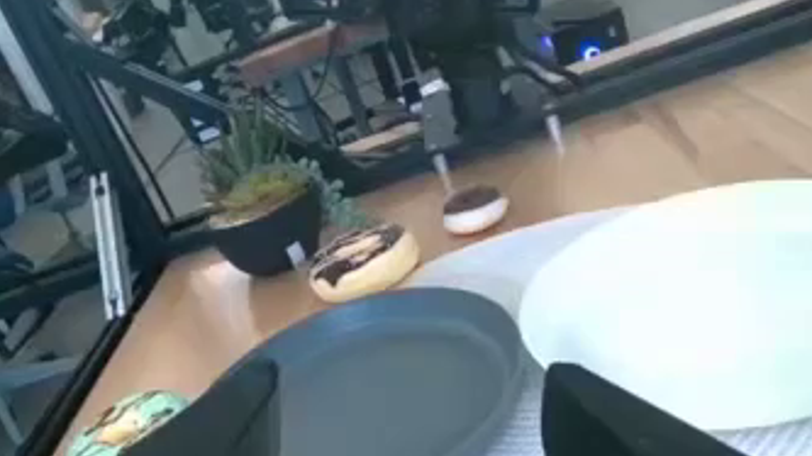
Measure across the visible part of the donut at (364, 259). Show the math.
Physical span ≈ 8.1 cm
Edges: (310, 278), (416, 246)
Span in pixels = √((416 − 310)² + (278 − 246)²) = 111 px
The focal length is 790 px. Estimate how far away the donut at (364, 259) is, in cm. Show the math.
Depth = focal length × physical span / span in pixels = 790 × 8.1 / 111 = 57.6 cm
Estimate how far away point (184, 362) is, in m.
0.586
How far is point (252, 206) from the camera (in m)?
0.647
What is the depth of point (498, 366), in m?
0.417
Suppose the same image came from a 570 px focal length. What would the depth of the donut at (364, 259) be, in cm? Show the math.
Depth = focal length × physical span / span in pixels = 570 × 8.1 / 111 = 41.6 cm
